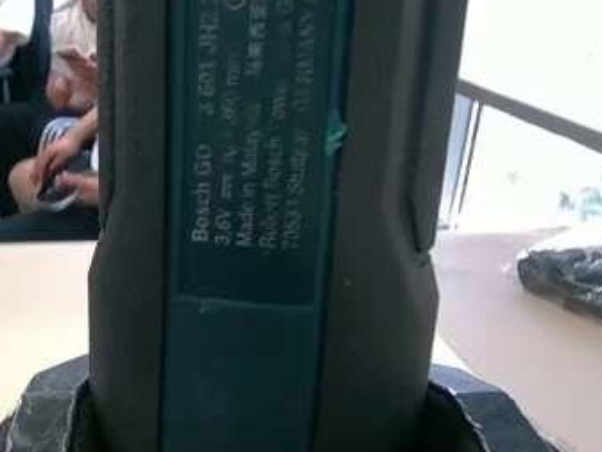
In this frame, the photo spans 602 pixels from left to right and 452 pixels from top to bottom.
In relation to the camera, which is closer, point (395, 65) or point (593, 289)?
point (395, 65)

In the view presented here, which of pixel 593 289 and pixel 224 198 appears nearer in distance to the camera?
pixel 224 198

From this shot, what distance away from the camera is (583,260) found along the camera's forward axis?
2.034 ft

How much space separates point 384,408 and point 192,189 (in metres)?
0.028

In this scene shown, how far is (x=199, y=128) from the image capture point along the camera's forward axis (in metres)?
0.062

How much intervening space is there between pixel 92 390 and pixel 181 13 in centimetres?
4.0

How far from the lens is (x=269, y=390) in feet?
0.212

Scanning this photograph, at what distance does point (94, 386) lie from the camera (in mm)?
73

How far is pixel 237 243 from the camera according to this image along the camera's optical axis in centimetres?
6.3

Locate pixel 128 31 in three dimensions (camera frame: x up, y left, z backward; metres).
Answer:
(0.017, 0.015, -0.063)

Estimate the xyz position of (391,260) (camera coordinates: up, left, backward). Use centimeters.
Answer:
(-0.3, -0.8, -6.6)

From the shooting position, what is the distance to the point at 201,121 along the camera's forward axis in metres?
0.061

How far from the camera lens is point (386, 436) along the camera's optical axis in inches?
2.80

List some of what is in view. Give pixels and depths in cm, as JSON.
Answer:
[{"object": "electric screwdriver", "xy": [262, 228], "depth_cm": 6.2}]

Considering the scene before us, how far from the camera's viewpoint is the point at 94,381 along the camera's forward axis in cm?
7.3

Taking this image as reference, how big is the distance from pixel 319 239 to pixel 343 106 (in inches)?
0.45

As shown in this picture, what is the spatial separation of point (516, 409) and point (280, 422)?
0.086ft
